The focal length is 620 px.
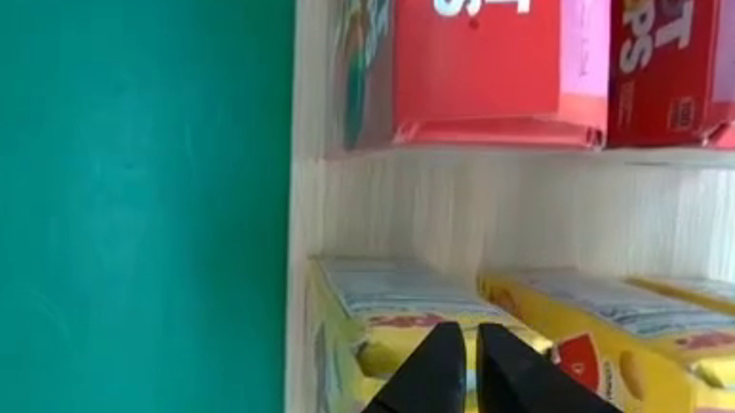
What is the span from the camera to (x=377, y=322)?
0.444ft

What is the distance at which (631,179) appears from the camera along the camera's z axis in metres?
0.248

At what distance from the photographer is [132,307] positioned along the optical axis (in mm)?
262

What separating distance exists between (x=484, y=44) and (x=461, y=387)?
5.9cm

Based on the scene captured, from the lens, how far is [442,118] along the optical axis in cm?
10.8

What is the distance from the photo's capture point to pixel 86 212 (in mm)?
257

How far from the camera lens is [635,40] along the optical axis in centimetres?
14.5

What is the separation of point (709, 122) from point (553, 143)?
0.035 meters

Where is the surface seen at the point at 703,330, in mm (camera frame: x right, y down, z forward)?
(82, 30, 142)

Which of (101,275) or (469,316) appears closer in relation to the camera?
(469,316)

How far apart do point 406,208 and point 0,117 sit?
0.520ft

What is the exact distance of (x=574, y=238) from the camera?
24.5 cm

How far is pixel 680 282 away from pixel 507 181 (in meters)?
0.086

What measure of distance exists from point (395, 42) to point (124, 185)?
183 millimetres

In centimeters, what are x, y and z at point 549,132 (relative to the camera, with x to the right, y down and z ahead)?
(3.3, -1.3, 11.1)

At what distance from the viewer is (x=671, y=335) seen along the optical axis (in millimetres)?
139

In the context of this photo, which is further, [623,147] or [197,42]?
[197,42]

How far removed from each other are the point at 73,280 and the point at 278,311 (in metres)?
0.082

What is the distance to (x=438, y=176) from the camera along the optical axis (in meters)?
0.235

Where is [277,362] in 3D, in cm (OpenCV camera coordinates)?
(-3.9, 6.9, 27.2)

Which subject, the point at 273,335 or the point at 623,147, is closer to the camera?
the point at 623,147
